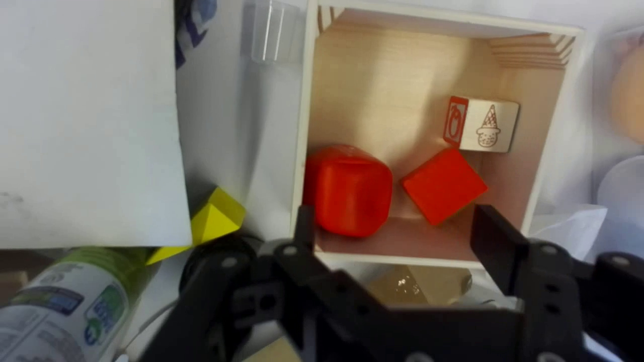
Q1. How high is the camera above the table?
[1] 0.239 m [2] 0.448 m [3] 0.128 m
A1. 1

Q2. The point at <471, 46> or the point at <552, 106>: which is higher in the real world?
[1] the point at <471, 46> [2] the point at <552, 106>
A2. 2

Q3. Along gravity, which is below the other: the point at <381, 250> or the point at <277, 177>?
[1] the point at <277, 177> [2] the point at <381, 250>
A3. 1

